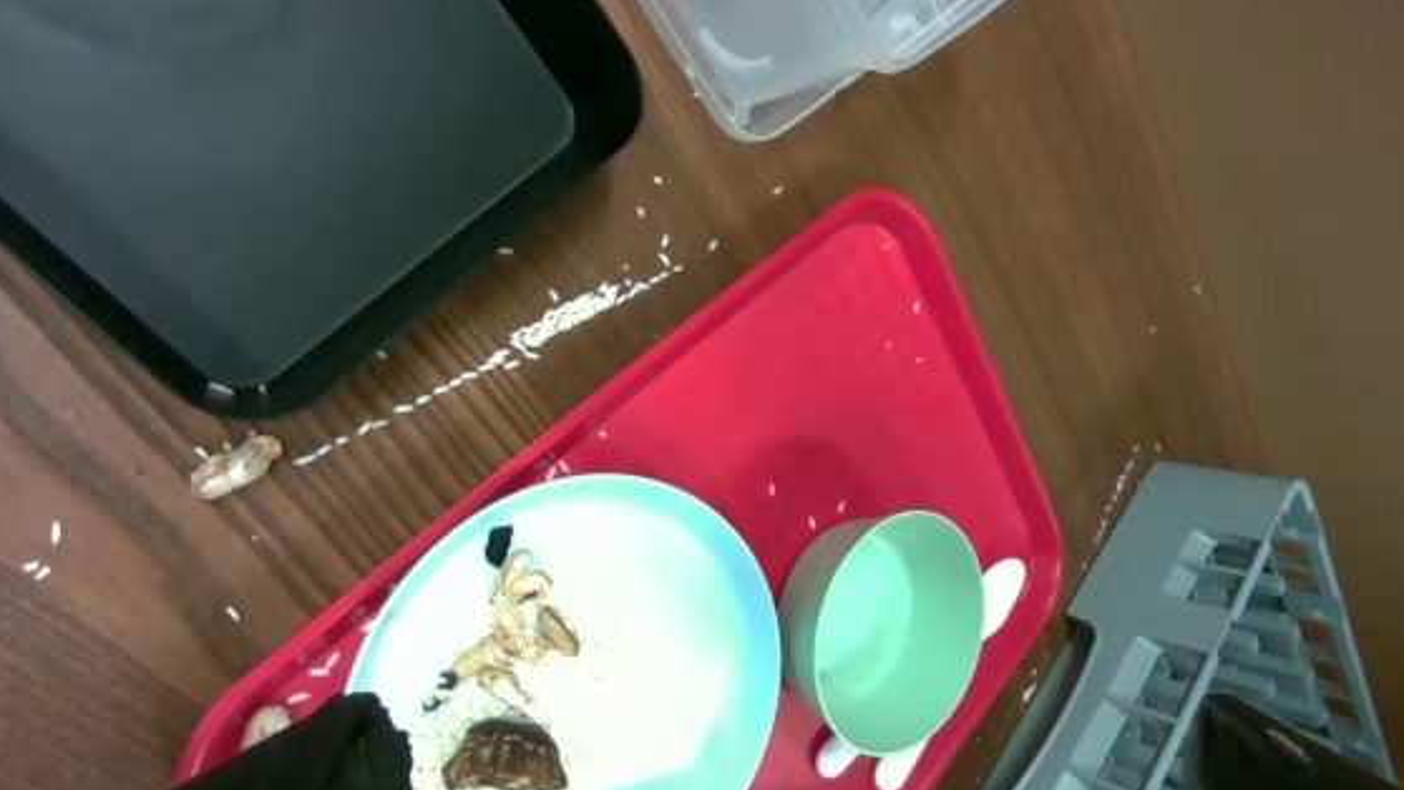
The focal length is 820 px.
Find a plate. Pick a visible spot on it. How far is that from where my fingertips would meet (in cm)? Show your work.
Where the fingertips would meet: pixel (787, 736), depth ≈ 9.5 cm
Plate: pixel (622, 625), depth ≈ 34.0 cm
Forward = object depth − fingertip depth = 34.0 − 9.5 = 24.5 cm
Right of the fingertips ≈ -7.1 cm
Down from the fingertips ≈ 4.0 cm
Distance = √(forward² + right² + down²) = √(24.5² + (-7.1)² + 4.0²) = 25.8 cm
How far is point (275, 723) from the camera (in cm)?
26.6
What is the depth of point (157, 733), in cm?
25.3
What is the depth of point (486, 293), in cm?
30.8
